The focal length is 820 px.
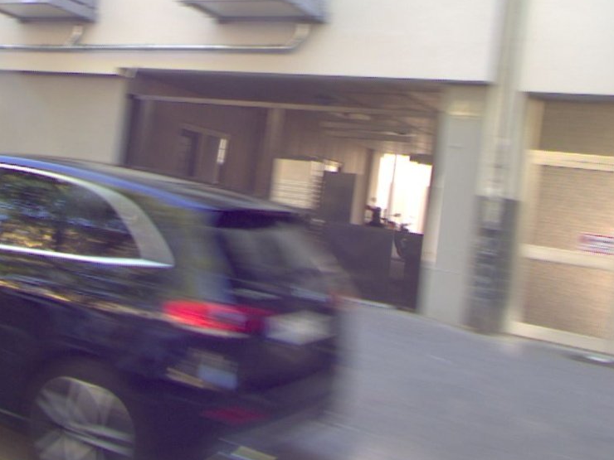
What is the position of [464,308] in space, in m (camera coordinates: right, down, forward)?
(1.93, 0.94, 10.75)

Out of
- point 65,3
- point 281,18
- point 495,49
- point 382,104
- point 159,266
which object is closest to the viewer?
point 159,266

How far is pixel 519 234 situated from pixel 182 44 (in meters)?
5.58

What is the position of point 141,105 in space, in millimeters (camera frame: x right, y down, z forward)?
(-2817, -2028, 13584)

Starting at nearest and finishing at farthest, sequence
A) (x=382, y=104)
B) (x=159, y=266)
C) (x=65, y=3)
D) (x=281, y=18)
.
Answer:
(x=159, y=266), (x=281, y=18), (x=65, y=3), (x=382, y=104)

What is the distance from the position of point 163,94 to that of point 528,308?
7261 mm

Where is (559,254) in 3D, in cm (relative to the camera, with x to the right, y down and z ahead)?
(306, 28, 1069)

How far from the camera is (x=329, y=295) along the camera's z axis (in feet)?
14.2

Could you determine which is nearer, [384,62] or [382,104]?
[384,62]

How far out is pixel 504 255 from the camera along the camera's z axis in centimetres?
1073

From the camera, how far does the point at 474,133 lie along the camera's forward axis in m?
10.8

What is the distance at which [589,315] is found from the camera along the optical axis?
10503mm

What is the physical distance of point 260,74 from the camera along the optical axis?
11884 millimetres

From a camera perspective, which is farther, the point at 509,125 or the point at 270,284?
the point at 509,125

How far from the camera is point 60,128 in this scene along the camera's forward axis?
13753mm

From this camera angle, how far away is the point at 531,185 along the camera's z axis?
35.5 feet

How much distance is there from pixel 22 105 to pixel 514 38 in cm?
849

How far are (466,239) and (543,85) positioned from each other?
2.02 m

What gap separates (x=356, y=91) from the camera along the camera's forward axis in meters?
12.7

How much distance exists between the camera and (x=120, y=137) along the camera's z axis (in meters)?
13.3

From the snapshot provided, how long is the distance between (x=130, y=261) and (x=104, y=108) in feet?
32.9

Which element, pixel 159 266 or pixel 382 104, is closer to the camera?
pixel 159 266

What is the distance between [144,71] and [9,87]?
3.07 metres
